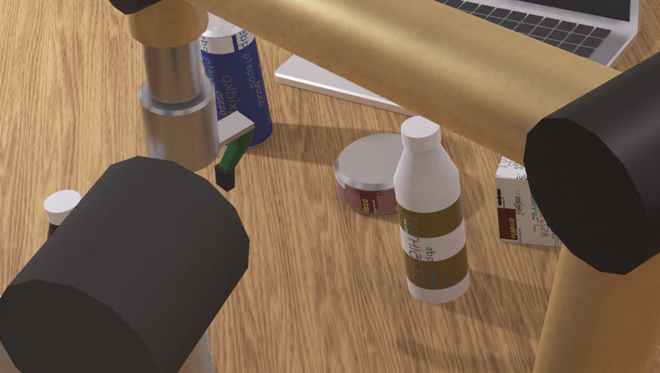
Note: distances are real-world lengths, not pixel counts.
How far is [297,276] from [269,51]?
37.9 cm

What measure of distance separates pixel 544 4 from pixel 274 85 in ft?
0.96

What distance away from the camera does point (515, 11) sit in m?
1.50

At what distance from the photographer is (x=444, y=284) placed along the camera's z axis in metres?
1.16

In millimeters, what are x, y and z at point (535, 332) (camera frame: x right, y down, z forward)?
(162, 116, 1129)

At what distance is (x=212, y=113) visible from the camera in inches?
42.35

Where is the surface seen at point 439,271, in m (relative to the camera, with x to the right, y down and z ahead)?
(0.088, 0.068, 1.152)

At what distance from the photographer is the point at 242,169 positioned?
136.2cm

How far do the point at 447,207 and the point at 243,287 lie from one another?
208mm

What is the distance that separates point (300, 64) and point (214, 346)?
40.7 centimetres

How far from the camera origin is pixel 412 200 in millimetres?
1113

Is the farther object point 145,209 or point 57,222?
point 57,222

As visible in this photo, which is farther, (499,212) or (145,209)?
(499,212)

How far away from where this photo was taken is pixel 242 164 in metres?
1.37

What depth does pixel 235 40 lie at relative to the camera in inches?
51.70

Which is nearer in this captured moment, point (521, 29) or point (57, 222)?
point (57, 222)

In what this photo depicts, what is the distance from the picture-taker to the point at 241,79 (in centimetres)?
133.8

